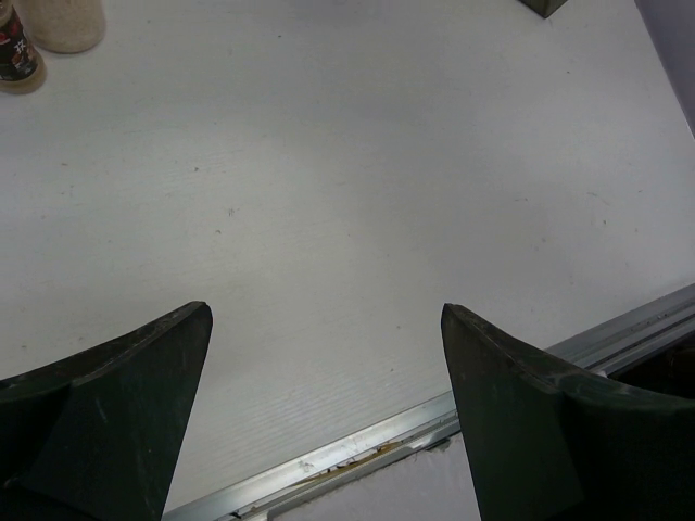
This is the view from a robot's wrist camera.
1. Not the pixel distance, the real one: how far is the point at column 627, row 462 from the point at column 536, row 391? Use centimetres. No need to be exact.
Roughly 2 cm
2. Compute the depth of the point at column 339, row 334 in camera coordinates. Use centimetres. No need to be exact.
Roughly 36 cm
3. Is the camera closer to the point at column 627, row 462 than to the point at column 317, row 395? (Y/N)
Y
